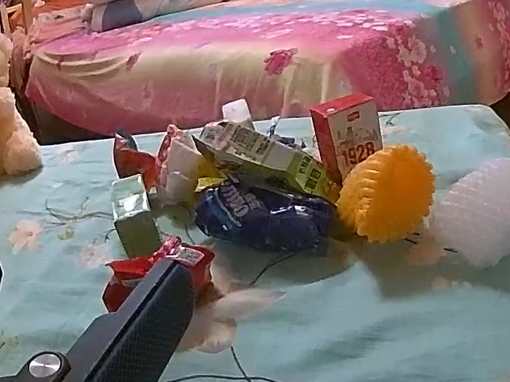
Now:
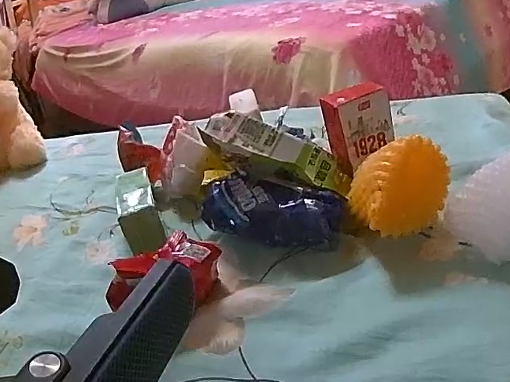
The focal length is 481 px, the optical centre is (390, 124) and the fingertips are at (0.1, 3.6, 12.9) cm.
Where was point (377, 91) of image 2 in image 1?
[366, 102]
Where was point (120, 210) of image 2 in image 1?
[116, 214]
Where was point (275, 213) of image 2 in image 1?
[267, 218]
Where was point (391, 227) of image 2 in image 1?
[378, 232]
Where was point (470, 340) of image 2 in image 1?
[453, 340]
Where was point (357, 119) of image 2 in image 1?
[346, 129]
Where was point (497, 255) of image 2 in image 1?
[481, 260]
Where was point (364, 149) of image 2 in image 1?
[353, 158]
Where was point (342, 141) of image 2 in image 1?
[332, 150]
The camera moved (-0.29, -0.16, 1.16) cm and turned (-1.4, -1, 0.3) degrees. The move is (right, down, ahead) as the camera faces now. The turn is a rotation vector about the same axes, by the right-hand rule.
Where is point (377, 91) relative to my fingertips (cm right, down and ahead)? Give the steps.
In image 1: (366, 102)
Lens distortion: small
With the camera's turn undone = (366, 102) rotated by (1.4, 1, -0.3) degrees = (374, 90)
Parallax in x = 374 − 377 = -3 px, too small to triangulate
Depth by eye ≈ 35.9 cm
Right of the camera = (x − centre x) × depth / focal length = (377 − 390) × 35.9 / 481 = -1.0 cm
Down from the camera = (y − centre y) × depth / focal length = (91 − 124) × 35.9 / 481 = -2.5 cm
Offset = (right, down, depth) − fingertips = (-1.0, -2.5, 35.9) − (0.1, 3.6, 12.9) = (-1.1, -6.1, 23.0) cm
Between the fingers? no
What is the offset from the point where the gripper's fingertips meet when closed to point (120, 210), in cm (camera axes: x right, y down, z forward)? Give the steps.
In image 1: (116, 214)
Lens distortion: too large to triangulate
Depth by eye ≈ 29.6 cm
Right of the camera ≈ -19.0 cm
Down from the camera ≈ 6.0 cm
Offset = (right, down, depth) − fingertips = (-19.0, 6.0, 29.6) − (0.1, 3.6, 12.9) = (-19.1, 2.4, 16.7) cm
Between the fingers? no
